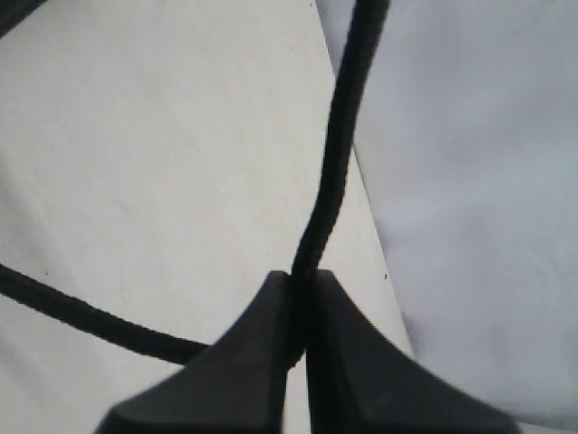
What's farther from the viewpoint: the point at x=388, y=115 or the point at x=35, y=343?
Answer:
The point at x=388, y=115.
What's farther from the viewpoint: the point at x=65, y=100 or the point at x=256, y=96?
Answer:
The point at x=256, y=96.
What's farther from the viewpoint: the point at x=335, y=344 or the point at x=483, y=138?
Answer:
The point at x=483, y=138.
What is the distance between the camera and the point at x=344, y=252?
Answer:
Approx. 44.4 centimeters.
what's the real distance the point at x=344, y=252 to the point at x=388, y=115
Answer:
Approx. 14.8 centimeters.
